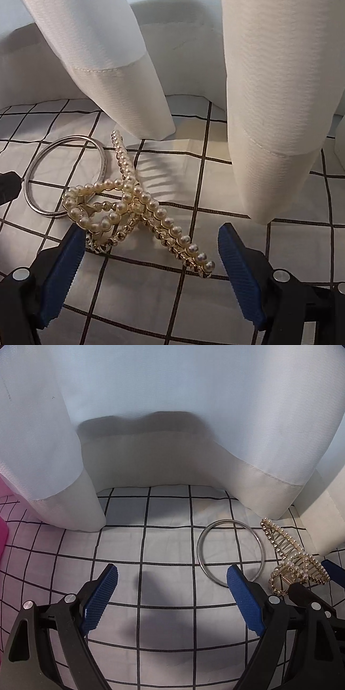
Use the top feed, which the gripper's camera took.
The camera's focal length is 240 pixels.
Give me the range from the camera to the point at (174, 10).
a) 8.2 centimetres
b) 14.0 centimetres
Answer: b
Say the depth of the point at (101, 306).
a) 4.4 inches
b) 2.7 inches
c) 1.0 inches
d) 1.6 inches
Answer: a
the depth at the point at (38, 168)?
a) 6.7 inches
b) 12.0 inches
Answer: a
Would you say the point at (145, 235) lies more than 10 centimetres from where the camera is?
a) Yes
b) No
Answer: a
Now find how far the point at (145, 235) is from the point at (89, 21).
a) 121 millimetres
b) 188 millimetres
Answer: a
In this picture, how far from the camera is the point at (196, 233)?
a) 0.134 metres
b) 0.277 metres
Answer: a
